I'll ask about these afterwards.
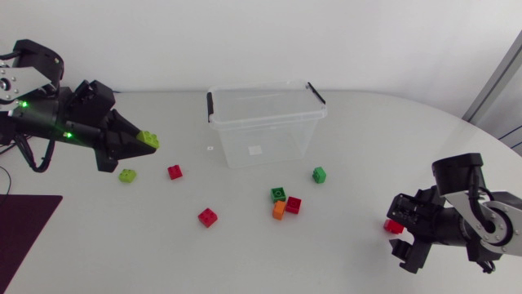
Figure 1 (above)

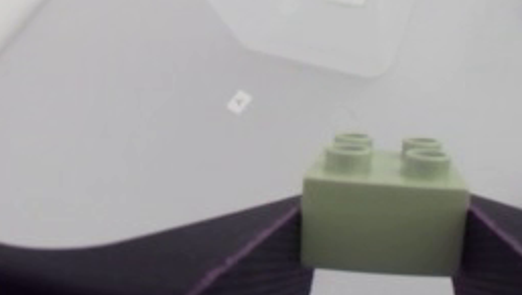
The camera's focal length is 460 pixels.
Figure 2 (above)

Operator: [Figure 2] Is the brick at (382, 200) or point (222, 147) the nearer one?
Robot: The brick at (382, 200).
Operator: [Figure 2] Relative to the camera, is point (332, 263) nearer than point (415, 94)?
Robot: Yes.
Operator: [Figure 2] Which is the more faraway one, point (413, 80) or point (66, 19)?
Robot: Point (66, 19).
